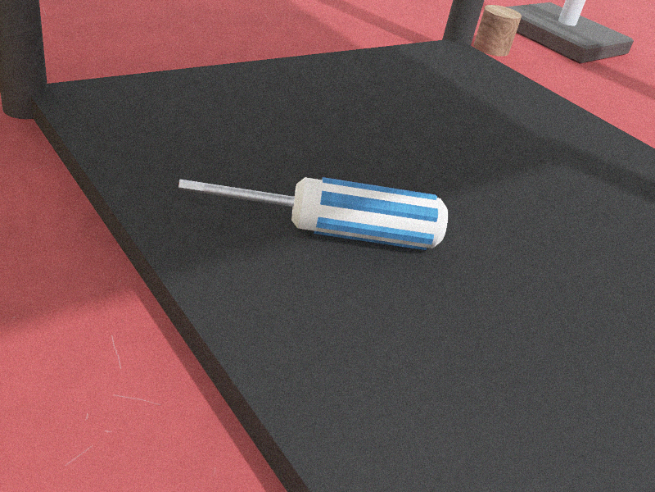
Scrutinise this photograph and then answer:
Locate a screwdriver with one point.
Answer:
[353,210]

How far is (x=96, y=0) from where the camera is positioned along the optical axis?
1.552ft

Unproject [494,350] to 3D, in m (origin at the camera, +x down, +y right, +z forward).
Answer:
(0.037, 0.059, 0.236)

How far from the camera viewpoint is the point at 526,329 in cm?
24.8

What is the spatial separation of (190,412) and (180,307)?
3.7 centimetres

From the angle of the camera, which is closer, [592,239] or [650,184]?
[592,239]

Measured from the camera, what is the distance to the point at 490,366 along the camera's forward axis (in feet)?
0.75

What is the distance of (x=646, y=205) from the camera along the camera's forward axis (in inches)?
13.37

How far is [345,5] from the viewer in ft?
1.83

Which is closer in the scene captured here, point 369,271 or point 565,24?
point 369,271

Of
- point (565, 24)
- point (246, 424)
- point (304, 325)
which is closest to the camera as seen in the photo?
point (246, 424)

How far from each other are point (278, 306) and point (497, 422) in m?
0.08

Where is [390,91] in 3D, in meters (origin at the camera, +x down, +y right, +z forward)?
(-0.093, 0.038, 0.401)

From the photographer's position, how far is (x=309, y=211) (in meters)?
0.26

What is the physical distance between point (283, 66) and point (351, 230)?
0.582 ft

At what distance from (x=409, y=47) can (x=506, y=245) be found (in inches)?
8.92

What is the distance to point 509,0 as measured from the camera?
0.66 m

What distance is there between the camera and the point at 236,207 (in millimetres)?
279
